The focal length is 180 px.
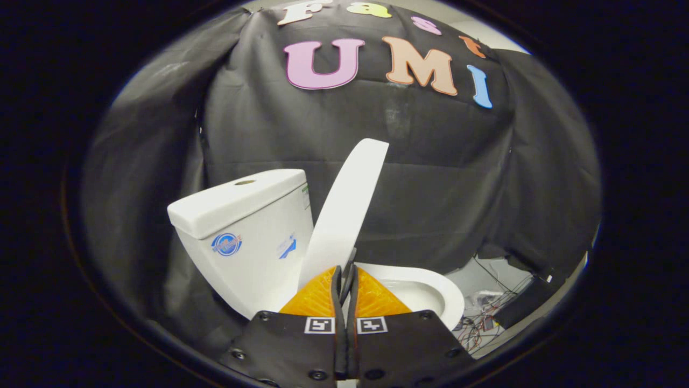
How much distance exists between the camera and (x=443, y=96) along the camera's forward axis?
20.69 inches

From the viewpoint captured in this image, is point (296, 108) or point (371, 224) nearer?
point (296, 108)

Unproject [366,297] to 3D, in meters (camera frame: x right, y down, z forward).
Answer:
(0.011, 0.069, 0.095)

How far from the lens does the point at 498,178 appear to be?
28.02 inches

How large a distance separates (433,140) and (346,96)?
0.395m

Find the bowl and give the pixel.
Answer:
[430, 293]

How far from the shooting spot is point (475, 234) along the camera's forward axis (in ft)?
2.607

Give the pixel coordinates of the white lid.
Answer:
(344,210)

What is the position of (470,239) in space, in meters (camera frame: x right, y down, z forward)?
(0.677, 0.246, 0.797)

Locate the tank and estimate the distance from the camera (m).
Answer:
[242, 231], 0.230 m

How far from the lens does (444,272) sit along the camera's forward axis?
824 millimetres

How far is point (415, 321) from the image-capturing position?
0.203ft

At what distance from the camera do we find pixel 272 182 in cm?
30.9

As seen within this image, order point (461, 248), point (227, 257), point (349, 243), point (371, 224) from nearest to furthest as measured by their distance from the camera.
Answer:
1. point (349, 243)
2. point (227, 257)
3. point (371, 224)
4. point (461, 248)

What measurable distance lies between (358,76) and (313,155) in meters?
0.395

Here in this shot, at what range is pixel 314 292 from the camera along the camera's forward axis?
100mm

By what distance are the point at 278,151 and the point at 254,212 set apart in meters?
0.429

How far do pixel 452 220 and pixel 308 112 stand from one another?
82.9 centimetres

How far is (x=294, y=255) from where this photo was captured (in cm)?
37.0

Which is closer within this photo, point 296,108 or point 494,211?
point 296,108
